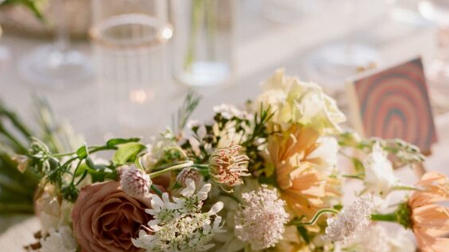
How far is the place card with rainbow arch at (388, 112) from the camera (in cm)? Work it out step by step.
Edges: (420, 57), (420, 151)
Physical size ≈ 10.1 cm
Apparent size = 151 − 57 = 94 px
Focal length ≈ 950 px
Depth = focal length × physical size ÷ apparent size = 950 × 10.1 ÷ 94 = 102.1 cm
